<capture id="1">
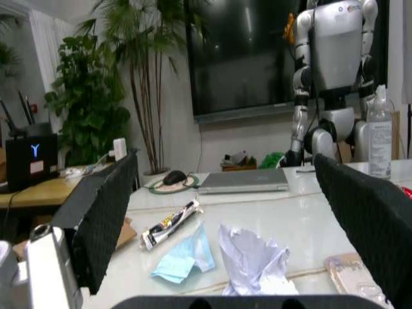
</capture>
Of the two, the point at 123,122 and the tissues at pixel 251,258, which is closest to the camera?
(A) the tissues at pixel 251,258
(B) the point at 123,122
A
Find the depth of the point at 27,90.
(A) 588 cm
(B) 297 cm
B
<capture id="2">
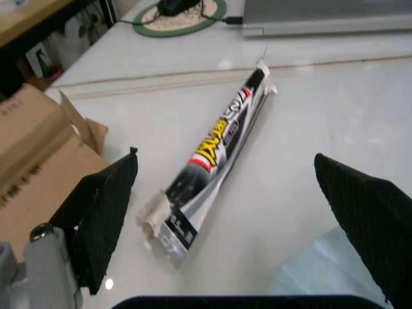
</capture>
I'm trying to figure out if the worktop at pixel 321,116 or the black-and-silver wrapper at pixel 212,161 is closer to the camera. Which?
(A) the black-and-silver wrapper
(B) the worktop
A
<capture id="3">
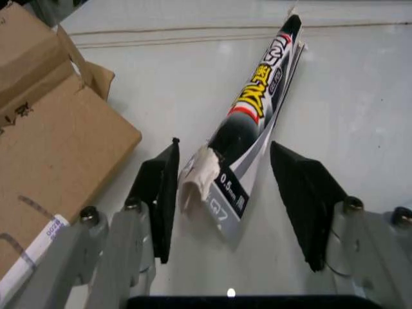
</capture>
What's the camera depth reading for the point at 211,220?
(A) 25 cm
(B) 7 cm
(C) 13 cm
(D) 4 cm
C
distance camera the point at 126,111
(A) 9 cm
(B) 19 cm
B
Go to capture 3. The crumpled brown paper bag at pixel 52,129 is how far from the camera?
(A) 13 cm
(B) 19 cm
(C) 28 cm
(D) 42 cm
A
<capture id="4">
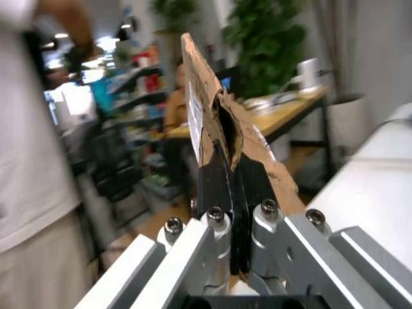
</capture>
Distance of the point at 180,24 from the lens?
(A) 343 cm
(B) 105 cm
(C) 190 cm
A
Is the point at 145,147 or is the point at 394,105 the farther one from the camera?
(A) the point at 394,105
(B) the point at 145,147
B
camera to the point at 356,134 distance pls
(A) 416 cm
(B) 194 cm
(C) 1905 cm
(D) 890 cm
B
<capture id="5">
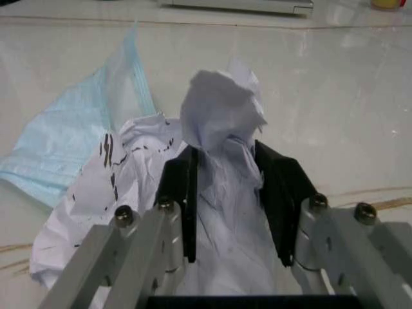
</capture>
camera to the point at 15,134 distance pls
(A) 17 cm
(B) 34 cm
A
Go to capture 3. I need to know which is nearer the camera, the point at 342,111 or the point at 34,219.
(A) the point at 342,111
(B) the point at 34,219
B
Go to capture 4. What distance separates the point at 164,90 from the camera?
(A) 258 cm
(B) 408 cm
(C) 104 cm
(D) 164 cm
A
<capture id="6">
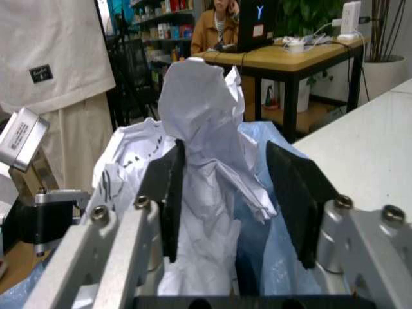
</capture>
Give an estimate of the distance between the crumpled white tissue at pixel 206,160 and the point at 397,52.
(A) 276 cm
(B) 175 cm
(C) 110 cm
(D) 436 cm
A
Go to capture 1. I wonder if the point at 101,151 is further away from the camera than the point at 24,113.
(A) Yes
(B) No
B
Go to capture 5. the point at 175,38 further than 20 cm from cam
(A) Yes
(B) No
A
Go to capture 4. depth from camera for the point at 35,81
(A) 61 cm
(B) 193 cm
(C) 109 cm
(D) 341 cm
A
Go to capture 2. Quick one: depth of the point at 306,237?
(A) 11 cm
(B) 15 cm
B
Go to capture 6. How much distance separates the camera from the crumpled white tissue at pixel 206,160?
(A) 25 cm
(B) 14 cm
B
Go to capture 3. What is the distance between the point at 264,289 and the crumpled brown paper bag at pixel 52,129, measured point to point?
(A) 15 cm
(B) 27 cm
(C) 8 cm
A
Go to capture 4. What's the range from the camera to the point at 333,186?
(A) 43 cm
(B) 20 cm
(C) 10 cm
A
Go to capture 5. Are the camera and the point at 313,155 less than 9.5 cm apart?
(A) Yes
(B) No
B
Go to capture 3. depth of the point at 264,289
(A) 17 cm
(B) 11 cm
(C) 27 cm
B
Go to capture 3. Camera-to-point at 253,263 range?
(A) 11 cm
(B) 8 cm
A
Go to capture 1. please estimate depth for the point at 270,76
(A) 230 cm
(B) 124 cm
A
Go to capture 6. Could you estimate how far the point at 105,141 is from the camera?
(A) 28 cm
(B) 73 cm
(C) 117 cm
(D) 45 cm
B
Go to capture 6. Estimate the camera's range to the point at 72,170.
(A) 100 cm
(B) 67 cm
B
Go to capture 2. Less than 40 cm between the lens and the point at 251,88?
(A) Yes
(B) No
A
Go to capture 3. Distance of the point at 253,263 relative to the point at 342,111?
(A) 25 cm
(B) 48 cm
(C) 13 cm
C
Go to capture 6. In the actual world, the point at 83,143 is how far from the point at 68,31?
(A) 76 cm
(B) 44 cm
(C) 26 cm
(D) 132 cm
C
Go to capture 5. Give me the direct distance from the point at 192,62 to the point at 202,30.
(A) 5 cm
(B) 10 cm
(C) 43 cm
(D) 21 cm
B
